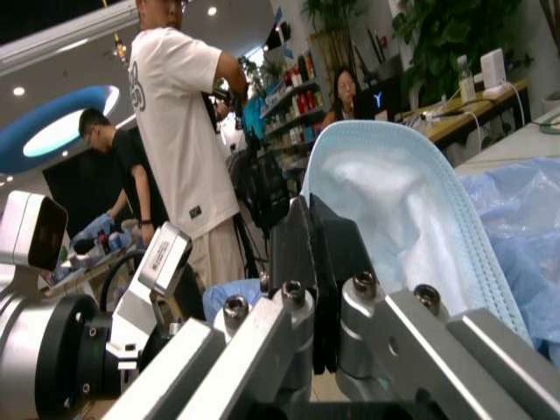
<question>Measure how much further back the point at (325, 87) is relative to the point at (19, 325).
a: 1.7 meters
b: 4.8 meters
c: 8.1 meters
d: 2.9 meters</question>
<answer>d</answer>
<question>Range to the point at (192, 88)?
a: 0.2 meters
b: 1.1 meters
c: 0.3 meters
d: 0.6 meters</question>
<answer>b</answer>
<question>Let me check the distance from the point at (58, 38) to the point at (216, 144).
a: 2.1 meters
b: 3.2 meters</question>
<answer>a</answer>
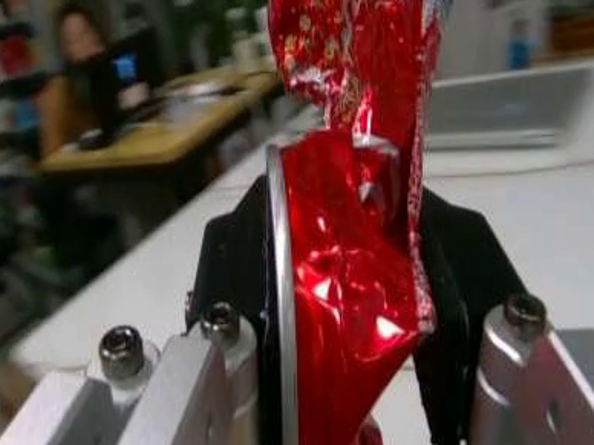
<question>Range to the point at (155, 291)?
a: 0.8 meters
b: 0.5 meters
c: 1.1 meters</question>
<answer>a</answer>
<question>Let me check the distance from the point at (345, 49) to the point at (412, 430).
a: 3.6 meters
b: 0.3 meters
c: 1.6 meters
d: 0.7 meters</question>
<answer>b</answer>
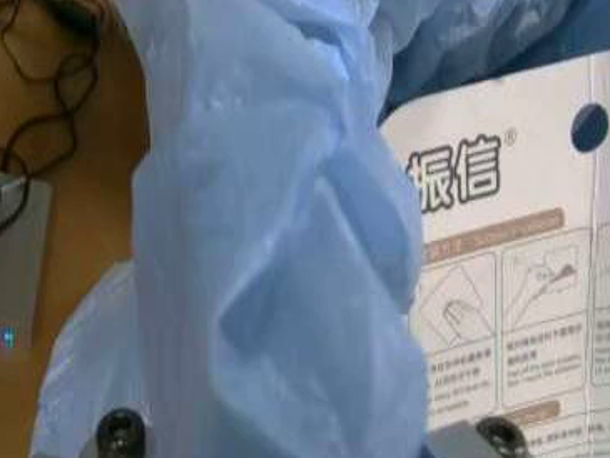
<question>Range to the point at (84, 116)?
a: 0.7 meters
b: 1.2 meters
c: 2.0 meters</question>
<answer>b</answer>
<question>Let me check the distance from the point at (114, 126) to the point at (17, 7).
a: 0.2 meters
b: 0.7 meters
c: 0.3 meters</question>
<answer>c</answer>
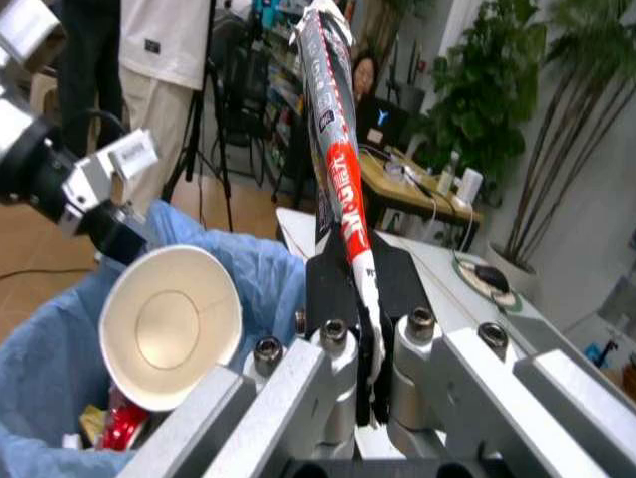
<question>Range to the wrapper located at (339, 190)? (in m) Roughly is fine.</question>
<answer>0.1 meters</answer>
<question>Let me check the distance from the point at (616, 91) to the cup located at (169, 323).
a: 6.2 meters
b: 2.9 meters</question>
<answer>b</answer>
